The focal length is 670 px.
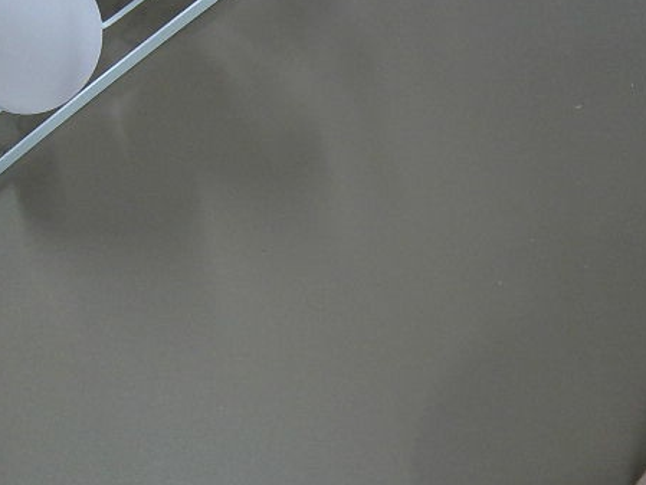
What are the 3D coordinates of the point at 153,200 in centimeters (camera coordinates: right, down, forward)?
(-10.4, -2.6, 41.0)

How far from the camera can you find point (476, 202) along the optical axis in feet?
1.28

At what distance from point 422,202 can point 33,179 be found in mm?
240

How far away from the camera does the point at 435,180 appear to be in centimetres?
39.1

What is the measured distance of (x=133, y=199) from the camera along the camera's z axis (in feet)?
1.35

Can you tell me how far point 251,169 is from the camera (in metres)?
0.40

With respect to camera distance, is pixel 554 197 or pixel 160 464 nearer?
pixel 554 197

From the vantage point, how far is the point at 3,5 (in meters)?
0.26

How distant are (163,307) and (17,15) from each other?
195mm

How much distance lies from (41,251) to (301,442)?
0.20 meters

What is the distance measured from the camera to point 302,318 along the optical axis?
40.3 cm

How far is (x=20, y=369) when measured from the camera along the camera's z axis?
1.389 feet

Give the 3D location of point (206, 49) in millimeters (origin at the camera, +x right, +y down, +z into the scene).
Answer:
(-71, -117, 403)

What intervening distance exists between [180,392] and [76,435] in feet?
0.24

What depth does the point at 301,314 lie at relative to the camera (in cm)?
40.3

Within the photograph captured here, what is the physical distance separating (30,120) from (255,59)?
0.477 feet

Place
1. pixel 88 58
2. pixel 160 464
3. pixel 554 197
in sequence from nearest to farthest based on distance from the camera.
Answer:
1. pixel 88 58
2. pixel 554 197
3. pixel 160 464

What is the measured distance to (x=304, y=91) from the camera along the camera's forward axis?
0.40 metres

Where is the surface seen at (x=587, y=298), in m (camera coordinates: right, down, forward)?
(0.152, 0.032, 0.385)

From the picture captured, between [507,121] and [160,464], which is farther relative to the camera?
[160,464]

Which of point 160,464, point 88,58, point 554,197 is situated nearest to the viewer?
point 88,58

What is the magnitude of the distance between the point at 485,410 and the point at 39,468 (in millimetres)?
278
